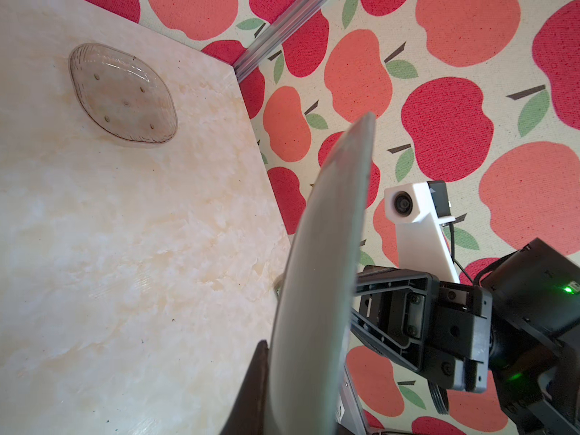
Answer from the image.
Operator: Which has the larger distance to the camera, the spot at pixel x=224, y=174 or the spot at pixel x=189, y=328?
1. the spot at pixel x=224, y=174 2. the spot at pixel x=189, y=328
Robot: 1
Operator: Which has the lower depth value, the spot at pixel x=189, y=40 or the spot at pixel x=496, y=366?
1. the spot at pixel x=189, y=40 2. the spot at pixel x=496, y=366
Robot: 2
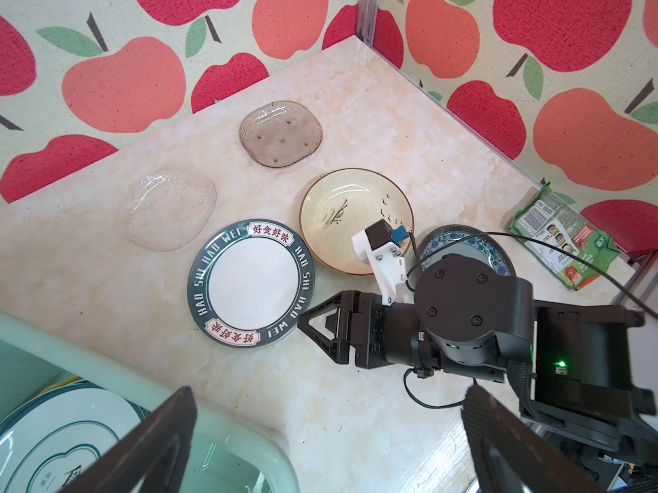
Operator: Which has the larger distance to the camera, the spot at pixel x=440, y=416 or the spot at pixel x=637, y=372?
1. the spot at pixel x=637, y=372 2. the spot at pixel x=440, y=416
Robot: 2
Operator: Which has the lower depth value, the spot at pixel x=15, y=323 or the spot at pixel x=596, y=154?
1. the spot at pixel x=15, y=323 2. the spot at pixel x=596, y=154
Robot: 1
